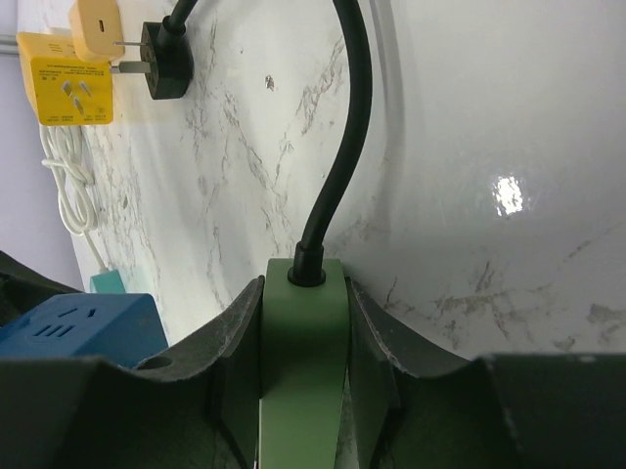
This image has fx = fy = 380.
How far off is the cube at pixel 78,327 from whoever took this picture? (in m) Digits only. Answer: 0.160
Camera-to-point at 450,187 range? (in m) Digits only. Answer: 0.114
Tell me the distance from the camera to the black plug at pixel 162,61. (in m) Digits only. Answer: 0.212
I'd like to know the distance between the cube at pixel 78,327 and the black plug at pixel 162,61. (in m) Digits only. Answer: 0.147
Am I right that the point at 186,444 is closer to the camera than the point at 446,229, or not? Answer: Yes
Can you tell me whether the point at 147,290 or the point at 142,113 is closer to the camera? Answer: point at 142,113
Camera distance of the point at 229,271? (in m) Digits only. Answer: 0.240
How far from the point at 142,113 is the point at 147,290? (in m) Digits only. Answer: 0.189
